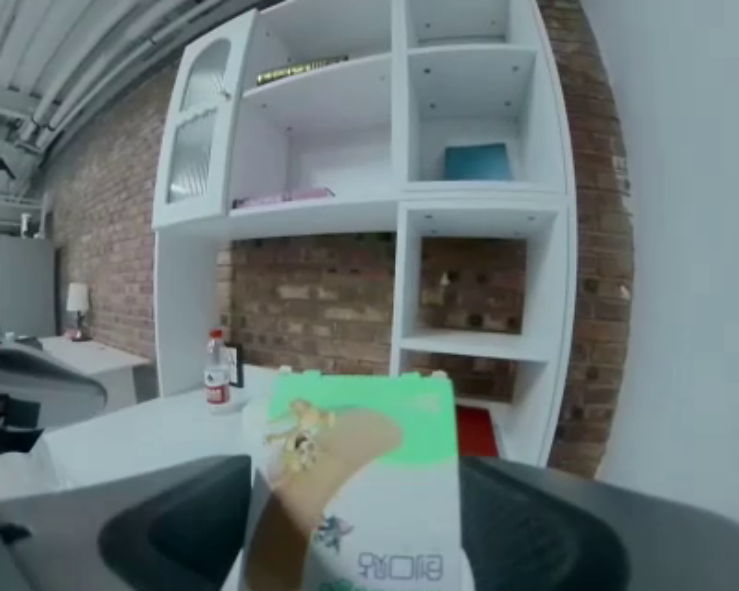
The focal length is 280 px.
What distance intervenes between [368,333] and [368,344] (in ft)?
0.112

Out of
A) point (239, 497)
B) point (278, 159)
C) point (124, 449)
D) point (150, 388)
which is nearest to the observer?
point (239, 497)

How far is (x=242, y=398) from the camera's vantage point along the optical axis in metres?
0.773

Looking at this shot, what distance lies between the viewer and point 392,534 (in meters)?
0.065

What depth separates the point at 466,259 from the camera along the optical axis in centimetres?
75.5

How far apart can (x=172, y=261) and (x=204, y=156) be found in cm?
33.3

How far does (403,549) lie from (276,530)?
0.039m

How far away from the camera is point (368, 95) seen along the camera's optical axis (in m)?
0.624

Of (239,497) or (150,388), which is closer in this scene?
(239,497)

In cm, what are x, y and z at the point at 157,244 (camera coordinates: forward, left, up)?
(68.6, 61.4, 16.1)

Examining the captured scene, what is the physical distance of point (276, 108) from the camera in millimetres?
661

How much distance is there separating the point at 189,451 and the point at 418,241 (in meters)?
0.709

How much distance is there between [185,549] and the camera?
0.139ft

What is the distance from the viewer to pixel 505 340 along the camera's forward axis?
21.23 inches

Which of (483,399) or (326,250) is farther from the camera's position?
(326,250)

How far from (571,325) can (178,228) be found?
0.953m

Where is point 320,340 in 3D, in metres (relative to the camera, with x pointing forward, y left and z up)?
(0.879, 0.158, -0.146)

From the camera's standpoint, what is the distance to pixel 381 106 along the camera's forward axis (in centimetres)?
66.7

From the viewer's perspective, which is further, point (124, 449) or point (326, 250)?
point (326, 250)

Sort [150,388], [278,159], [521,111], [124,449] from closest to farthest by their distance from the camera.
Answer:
[124,449], [521,111], [278,159], [150,388]

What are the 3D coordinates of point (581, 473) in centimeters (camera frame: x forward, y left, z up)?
(63.9, -65.4, -52.0)

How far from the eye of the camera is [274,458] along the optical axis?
80 millimetres

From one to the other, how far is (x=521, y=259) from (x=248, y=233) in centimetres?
79.0
